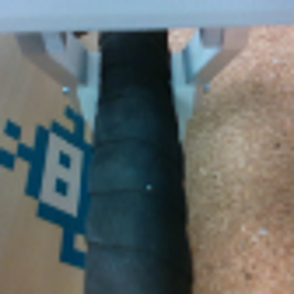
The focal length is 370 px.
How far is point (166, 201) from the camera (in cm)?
11.6
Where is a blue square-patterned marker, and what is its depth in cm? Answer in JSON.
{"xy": [54, 176], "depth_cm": 19.6}
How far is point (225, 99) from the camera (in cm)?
30.5
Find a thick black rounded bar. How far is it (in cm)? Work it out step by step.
Location: (138, 176)
Edge pixels: (92, 162), (180, 162)
Size in pixels = 180 − 92 = 88 px
Actual size ≈ 3.0 cm
Distance from the camera = focal length × actual size ÷ size in pixels = 370 × 3.0 ÷ 88 = 12.6 cm
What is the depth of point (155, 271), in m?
0.105
